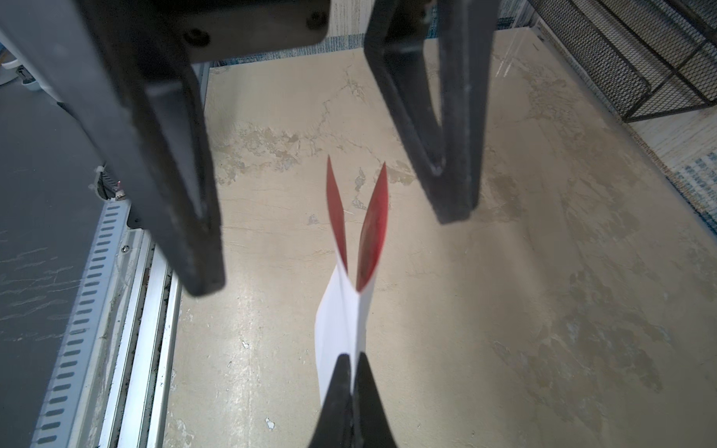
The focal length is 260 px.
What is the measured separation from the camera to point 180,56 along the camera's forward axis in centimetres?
8.5

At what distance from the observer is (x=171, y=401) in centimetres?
27.8

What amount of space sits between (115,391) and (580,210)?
2.053ft

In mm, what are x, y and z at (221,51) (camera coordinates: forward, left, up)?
(92, 49, 58)

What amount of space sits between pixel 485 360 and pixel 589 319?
138 millimetres

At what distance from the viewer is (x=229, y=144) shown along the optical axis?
439 mm

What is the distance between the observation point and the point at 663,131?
432mm

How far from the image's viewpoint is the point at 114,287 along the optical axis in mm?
328

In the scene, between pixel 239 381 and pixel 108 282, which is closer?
pixel 239 381

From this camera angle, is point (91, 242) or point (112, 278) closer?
point (112, 278)

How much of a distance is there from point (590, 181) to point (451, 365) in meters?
0.342

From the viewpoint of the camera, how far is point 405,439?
0.266 metres

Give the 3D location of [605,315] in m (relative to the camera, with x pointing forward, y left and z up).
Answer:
(0.321, -0.293, -0.102)

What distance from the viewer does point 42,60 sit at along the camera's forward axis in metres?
0.040

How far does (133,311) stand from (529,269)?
504 millimetres

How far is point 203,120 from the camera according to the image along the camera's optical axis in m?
0.090

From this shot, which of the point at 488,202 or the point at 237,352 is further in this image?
the point at 488,202
